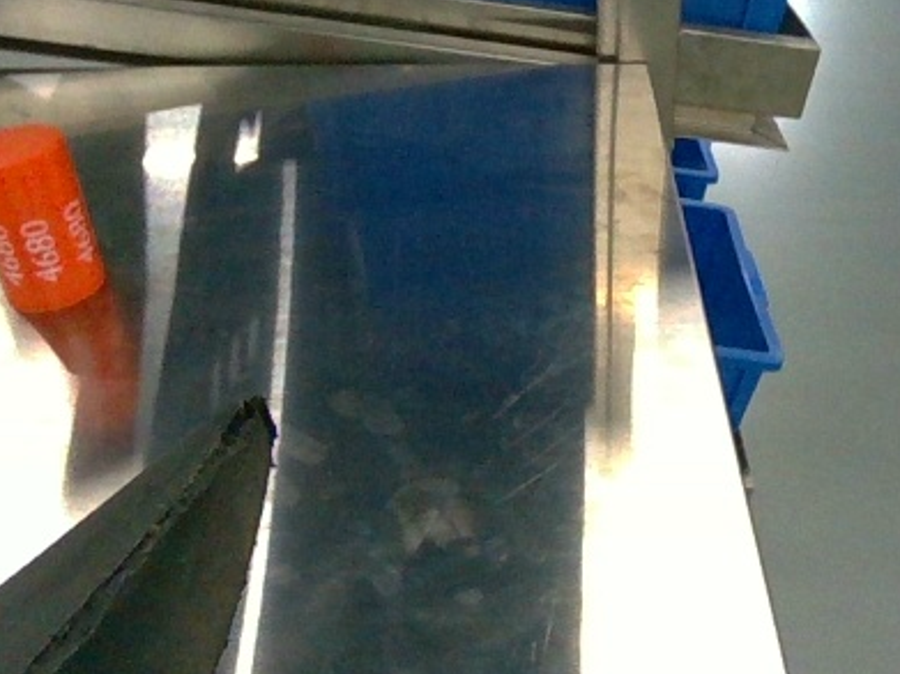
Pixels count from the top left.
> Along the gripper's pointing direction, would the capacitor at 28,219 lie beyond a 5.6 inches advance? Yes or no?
Yes.
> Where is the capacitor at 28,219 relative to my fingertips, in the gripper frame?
261 millimeters left / 145 millimeters down / 288 millimeters forward.
